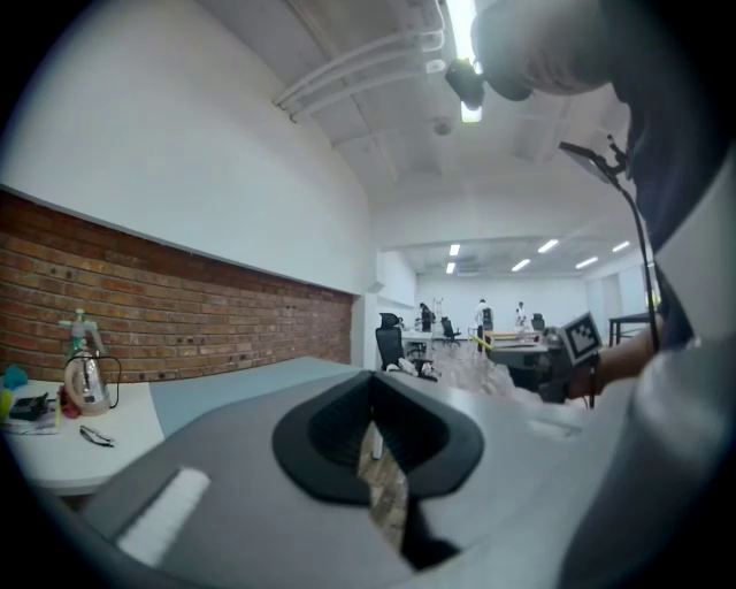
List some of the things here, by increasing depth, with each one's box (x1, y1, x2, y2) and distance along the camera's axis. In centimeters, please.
1. black office chair: [375, 313, 437, 381], 189.9 cm
2. black office chair: [406, 342, 427, 358], 401.8 cm
3. black office chair: [442, 318, 461, 346], 557.4 cm

